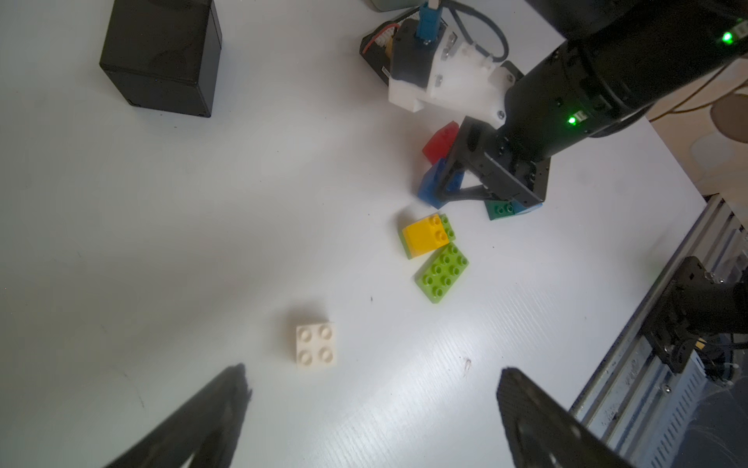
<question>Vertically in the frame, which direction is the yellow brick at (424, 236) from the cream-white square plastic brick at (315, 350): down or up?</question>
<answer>up</answer>
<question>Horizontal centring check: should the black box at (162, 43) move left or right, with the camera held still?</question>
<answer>right</answer>
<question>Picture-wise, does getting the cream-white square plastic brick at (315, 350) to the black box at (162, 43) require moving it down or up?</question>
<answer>up</answer>
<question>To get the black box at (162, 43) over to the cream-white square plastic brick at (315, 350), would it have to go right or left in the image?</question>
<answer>right</answer>
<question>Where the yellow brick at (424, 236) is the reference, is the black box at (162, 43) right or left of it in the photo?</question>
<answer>left</answer>
